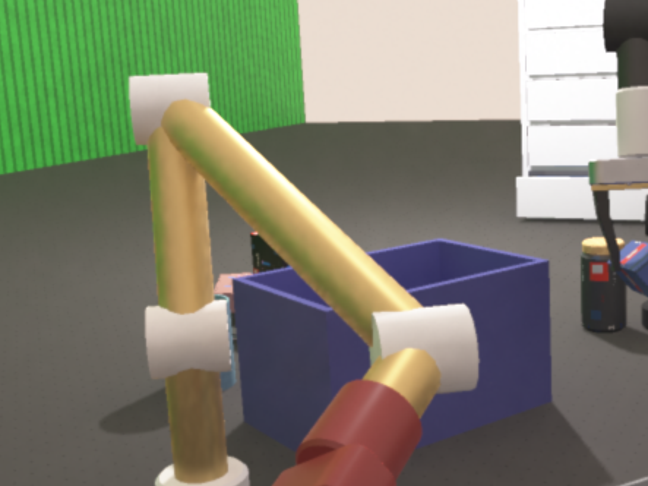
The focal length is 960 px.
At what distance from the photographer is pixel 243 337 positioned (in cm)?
109.2

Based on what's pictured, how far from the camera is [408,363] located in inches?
26.47

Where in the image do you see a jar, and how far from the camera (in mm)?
(601, 289), 1338 mm

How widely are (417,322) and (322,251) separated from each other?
108mm

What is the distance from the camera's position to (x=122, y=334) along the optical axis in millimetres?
1531

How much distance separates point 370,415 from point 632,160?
506mm

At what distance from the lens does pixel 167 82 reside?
90.0 centimetres

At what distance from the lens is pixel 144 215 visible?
2713 mm

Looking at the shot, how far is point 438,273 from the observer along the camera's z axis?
1240 mm

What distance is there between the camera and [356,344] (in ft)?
3.12

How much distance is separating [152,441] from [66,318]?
0.62m

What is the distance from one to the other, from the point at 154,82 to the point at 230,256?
1.19 meters

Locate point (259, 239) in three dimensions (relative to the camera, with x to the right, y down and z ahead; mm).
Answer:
(-99, -6, 1503)

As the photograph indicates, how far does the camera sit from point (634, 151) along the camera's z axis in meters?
0.98

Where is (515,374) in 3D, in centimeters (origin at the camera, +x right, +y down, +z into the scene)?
(21.7, 14.8, 107.3)
